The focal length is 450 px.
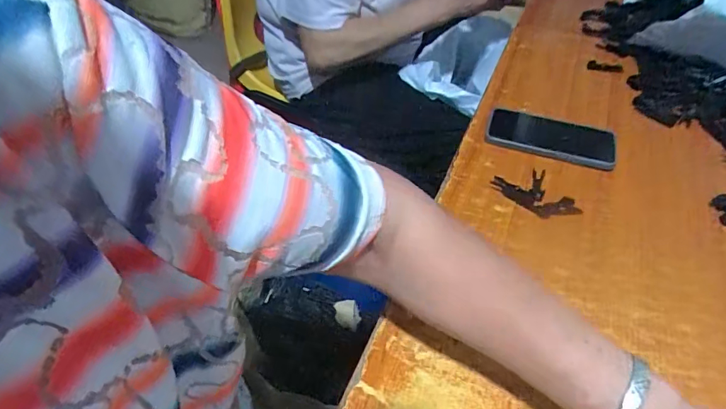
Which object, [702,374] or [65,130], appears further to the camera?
[702,374]

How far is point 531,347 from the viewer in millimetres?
283

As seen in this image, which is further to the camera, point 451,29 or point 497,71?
point 451,29

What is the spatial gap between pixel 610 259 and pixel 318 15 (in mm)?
588

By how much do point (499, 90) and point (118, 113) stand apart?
0.700 metres

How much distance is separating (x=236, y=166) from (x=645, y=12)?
40.68 inches

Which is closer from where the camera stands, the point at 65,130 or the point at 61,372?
the point at 65,130

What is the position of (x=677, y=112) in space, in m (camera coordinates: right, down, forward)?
(0.491, -0.144, 0.698)

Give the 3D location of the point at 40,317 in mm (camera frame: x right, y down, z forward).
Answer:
(-129, 45, 178)

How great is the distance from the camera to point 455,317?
30.1cm

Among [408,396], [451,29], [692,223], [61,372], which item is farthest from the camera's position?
[451,29]

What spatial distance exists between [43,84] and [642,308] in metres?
0.510

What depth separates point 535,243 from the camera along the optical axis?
0.492 m

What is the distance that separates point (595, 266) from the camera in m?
0.475

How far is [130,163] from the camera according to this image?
187mm

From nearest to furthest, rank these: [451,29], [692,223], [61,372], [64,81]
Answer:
[64,81] < [61,372] < [692,223] < [451,29]

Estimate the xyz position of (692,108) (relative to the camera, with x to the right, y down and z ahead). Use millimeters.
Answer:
(516, -151, 700)

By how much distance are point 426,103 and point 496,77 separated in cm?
16.8

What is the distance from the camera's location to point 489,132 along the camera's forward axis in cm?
61.2

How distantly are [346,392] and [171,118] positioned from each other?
0.269 m

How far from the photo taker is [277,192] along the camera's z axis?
0.238 metres

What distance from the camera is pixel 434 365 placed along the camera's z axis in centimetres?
38.8

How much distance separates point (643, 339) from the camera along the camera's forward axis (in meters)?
0.421
